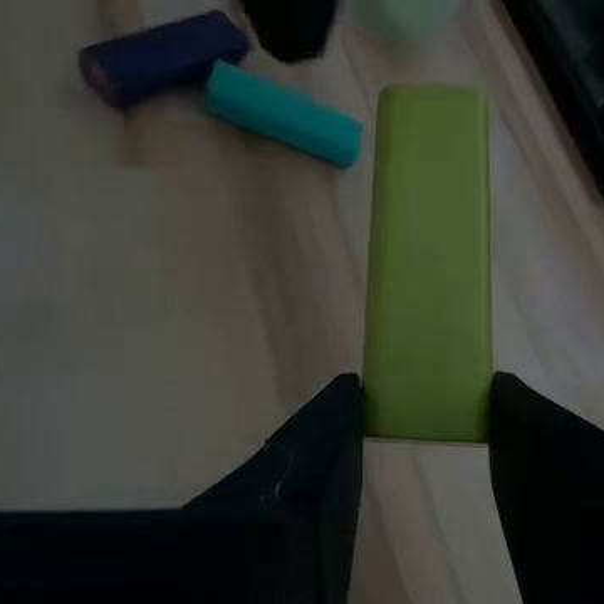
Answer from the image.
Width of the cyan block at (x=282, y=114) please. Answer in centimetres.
2.6cm
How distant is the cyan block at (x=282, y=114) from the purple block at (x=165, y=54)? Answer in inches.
2.2in
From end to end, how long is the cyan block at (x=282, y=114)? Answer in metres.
0.076m
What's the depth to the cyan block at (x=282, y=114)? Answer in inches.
10.0in
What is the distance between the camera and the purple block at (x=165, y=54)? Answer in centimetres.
23.5cm
